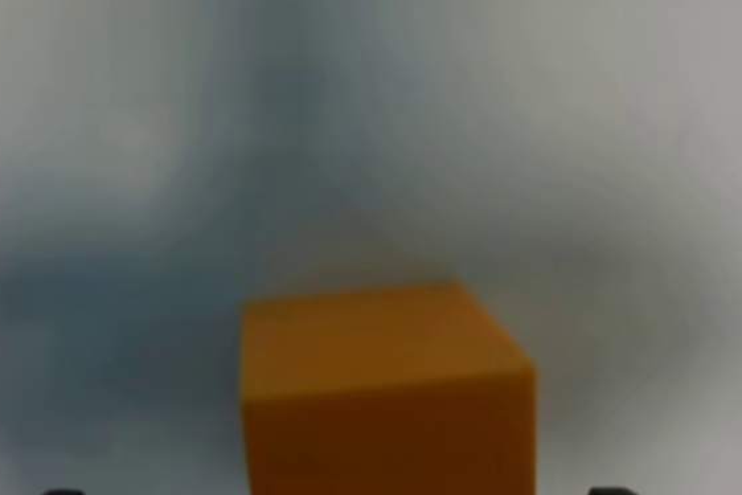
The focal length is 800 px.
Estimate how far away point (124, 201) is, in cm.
12.4
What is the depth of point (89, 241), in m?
0.126
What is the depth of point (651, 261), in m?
0.133
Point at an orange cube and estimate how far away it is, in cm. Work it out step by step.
Location: (390, 400)
Edges: (249, 472), (535, 446)
Apparent span = √((535 − 249)² + (472 − 446)²) = 287 px
Real span ≈ 3.5 cm
Depth = focal length × real span ÷ apparent span = 800 × 3.5 ÷ 287 = 9.8 cm
